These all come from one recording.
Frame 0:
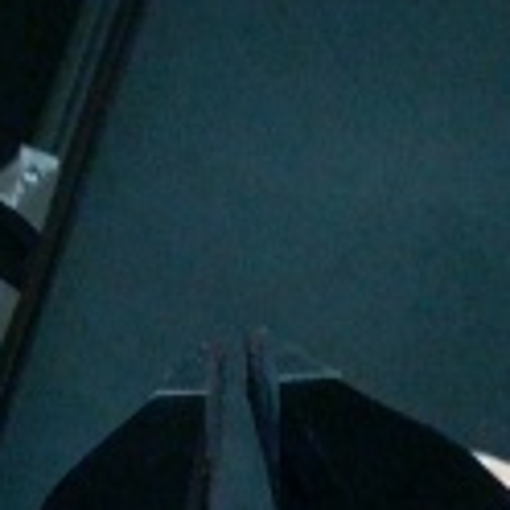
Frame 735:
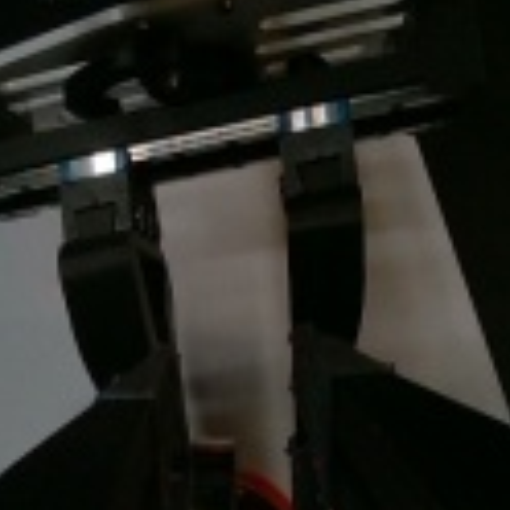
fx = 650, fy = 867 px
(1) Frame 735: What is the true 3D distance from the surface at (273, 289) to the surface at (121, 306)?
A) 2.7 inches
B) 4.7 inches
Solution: B) 4.7 inches
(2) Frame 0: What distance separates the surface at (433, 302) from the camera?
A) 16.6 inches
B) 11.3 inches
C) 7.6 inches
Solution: B) 11.3 inches
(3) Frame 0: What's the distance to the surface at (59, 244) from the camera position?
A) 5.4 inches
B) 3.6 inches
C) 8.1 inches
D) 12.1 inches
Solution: D) 12.1 inches
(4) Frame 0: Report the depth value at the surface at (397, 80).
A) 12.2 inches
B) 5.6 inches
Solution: A) 12.2 inches
